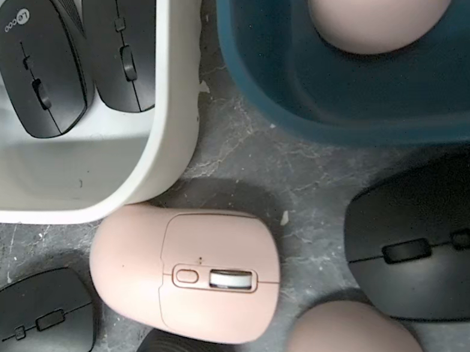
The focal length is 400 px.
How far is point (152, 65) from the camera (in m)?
0.212
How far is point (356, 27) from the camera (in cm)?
17.1
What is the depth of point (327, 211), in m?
0.194
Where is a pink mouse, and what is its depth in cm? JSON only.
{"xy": [183, 268], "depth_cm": 18.6}
